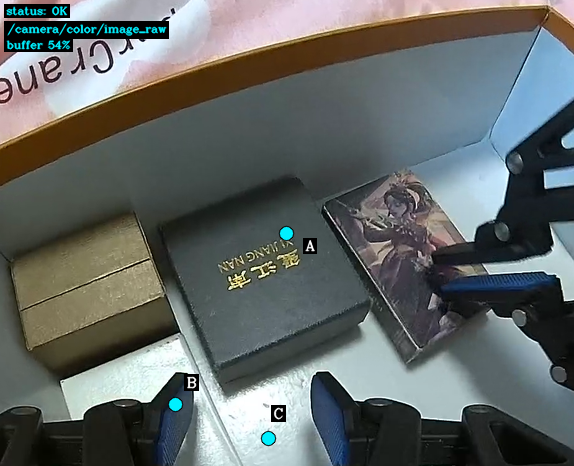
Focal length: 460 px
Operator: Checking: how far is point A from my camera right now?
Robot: Approx. 19.8 centimetres
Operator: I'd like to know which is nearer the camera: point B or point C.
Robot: Point B
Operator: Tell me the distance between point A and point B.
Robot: Approx. 9.5 centimetres
